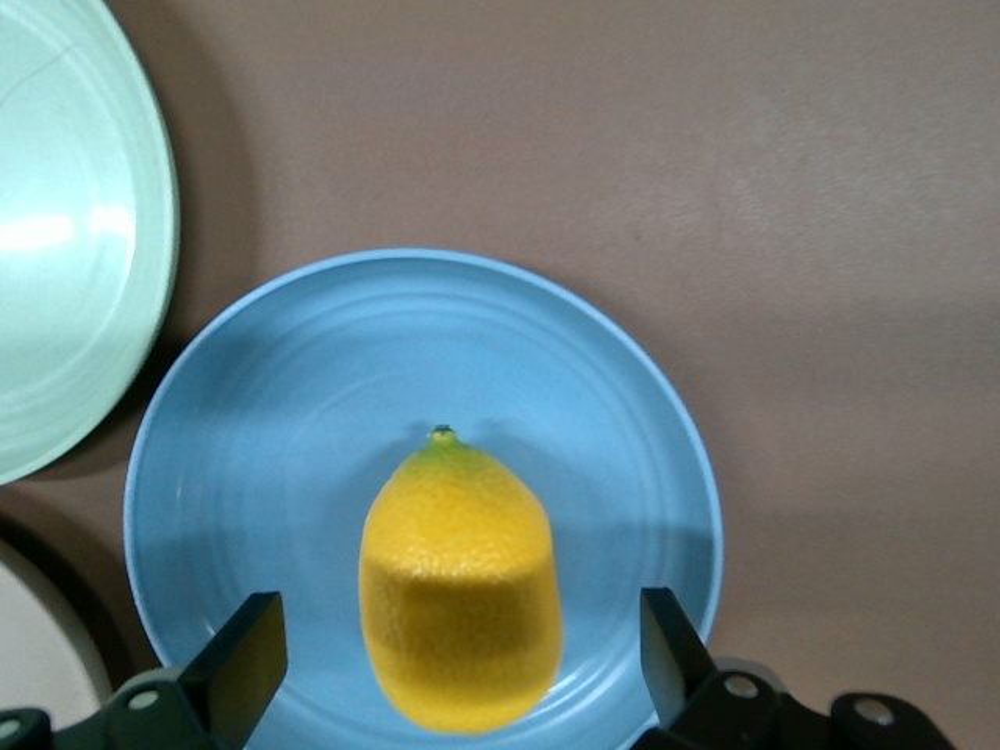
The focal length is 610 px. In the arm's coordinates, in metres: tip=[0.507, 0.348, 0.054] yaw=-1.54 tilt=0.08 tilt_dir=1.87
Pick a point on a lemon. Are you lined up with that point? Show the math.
Lemon: pixel (458, 588)
Spot straight below the gripper: (463, 597)
Offset right in the image ~ -0.001 m
Offset up in the image ~ 0.006 m
Image right, in the arm's axes = (cos(yaw), sin(yaw)) = (cos(-1.54), sin(-1.54)) = (0.031, -1.000)
Image up, in the arm's axes = (-sin(yaw), cos(yaw)) = (1.000, 0.031)
Move = offset right * image right + offset up * image up = -0.001 * (0.031, -1.000) + 0.006 * (1.000, 0.031) = (0.006, 0.001) m
Goal = tip + move = (0.507, 0.348) + (0.006, 0.001) = (0.513, 0.349) m
Length of the move = sqrt(0.006**2 + 0.001**2) = 0.006 m
Lined up (within 0.02 m)? 0.006 < 0.02, so yes
